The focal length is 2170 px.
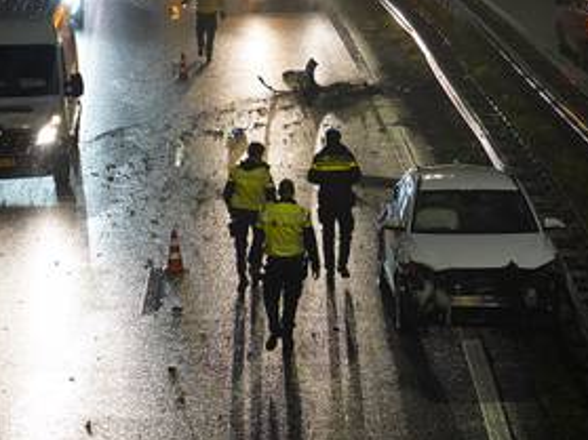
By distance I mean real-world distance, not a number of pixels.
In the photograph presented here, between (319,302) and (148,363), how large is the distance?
2928mm

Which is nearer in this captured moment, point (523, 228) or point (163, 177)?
point (523, 228)

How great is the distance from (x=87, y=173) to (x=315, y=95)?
24.0ft

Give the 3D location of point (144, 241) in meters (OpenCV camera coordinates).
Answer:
(-1.84, 0.26, 26.91)

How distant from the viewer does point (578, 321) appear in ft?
70.0

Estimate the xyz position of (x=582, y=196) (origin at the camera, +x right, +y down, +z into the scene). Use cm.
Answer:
(378, -30, 2827)

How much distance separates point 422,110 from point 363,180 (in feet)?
19.4

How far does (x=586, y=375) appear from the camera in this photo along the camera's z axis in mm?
20637

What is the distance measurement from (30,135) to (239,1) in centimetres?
2251

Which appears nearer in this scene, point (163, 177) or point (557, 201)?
point (557, 201)

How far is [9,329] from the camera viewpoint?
22871 millimetres

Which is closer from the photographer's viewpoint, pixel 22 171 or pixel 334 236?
pixel 334 236

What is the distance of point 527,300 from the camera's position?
70.9 feet

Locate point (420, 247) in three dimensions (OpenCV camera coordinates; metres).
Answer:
(1.28, 0.28, 21.98)

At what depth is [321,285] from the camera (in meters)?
24.5

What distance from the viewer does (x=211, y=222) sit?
27979 millimetres

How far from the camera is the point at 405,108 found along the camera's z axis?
36.5 metres

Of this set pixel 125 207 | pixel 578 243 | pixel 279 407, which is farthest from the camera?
pixel 125 207

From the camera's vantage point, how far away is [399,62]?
41.8 metres

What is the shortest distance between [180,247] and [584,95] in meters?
10.1

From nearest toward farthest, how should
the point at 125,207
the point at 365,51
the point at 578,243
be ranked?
the point at 578,243 → the point at 125,207 → the point at 365,51

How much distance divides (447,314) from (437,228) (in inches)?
48.3

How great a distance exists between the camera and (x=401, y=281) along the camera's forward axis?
22.0m
